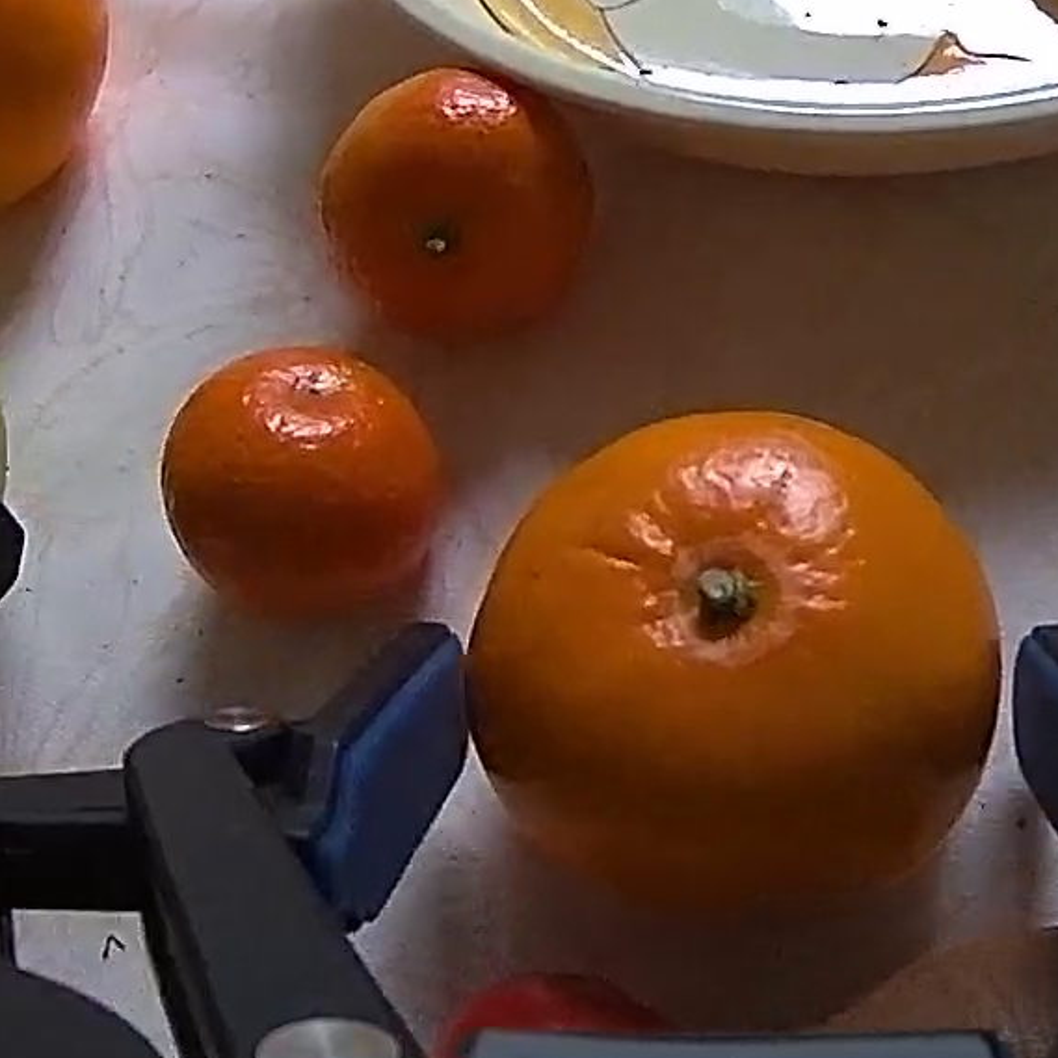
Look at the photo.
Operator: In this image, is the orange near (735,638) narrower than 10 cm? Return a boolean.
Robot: True
